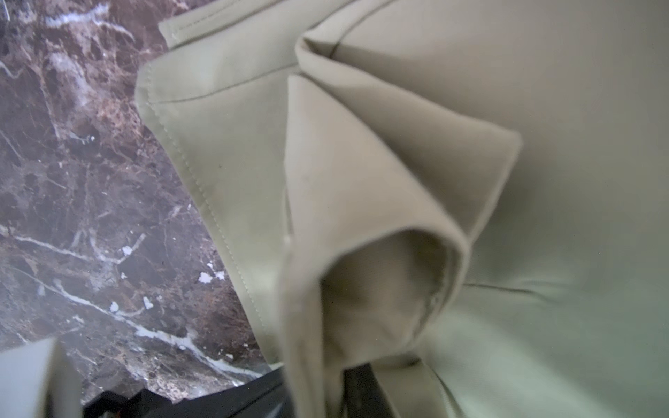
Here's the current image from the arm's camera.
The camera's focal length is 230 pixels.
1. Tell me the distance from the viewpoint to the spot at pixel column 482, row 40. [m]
The depth is 0.08 meters.
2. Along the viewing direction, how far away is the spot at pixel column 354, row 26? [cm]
I'd estimate 8 centimeters.
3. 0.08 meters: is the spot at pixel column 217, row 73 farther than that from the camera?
yep
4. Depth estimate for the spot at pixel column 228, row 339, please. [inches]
The camera is 6 inches from the spot at pixel column 228, row 339.
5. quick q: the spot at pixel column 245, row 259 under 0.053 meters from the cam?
nope
